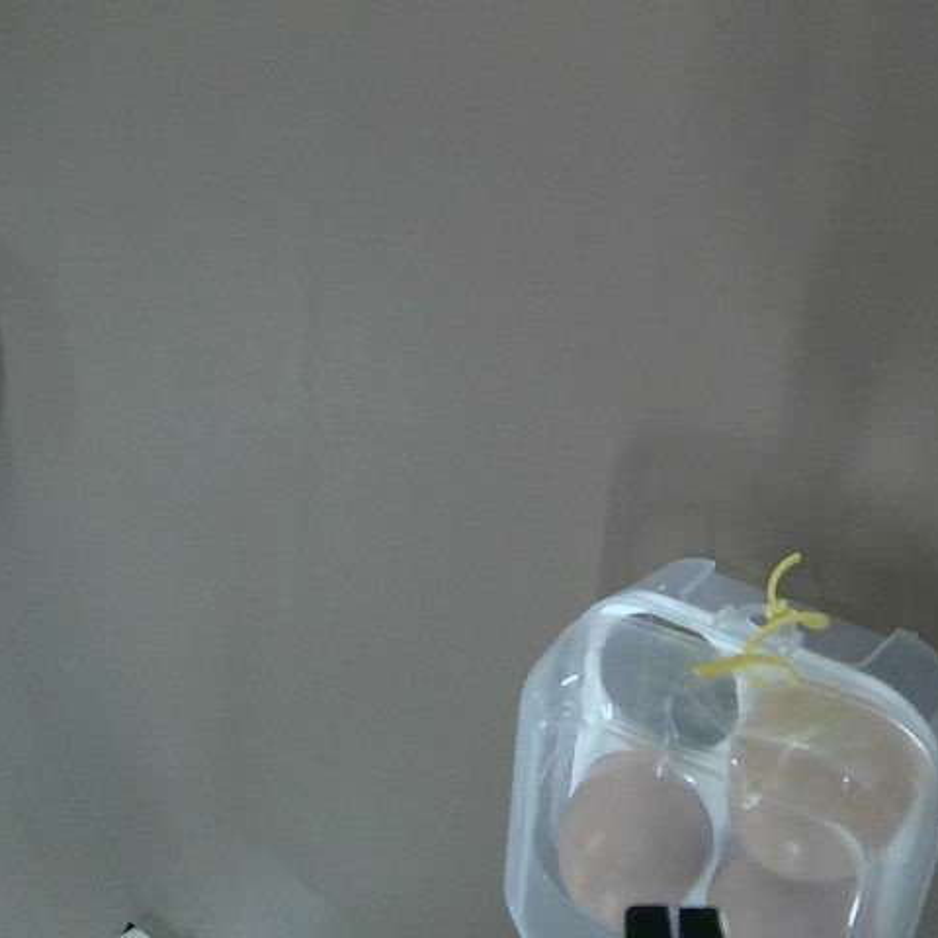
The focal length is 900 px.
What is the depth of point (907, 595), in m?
0.23
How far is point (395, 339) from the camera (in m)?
0.31
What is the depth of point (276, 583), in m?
0.38
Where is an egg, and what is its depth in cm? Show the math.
Pixel: (636, 831)
Edge pixels: (570, 800), (694, 883)
Span in the image = sqrt((694 - 570)^2 + (883 - 800)^2) = 149 px
Physical span: about 4.0 cm
Distance = focal length * physical span / span in the image = 900 * 4.0 / 149 = 24.2 cm
